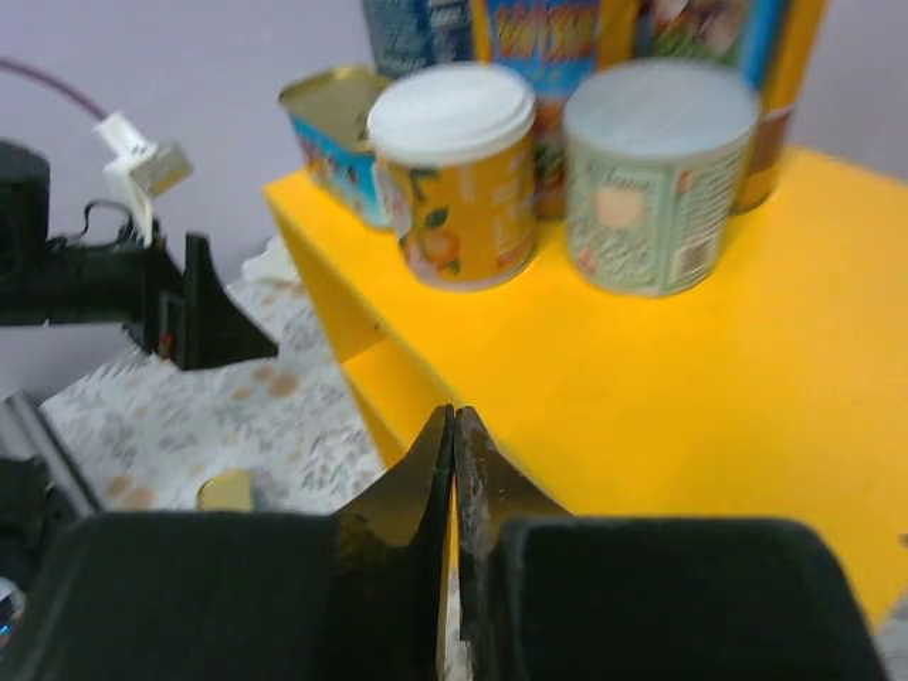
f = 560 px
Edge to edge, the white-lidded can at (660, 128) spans 6.0cm.
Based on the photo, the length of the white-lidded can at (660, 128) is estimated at 9.2cm.
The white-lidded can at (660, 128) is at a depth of 19.0cm.
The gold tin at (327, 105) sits 28.4cm from the camera.
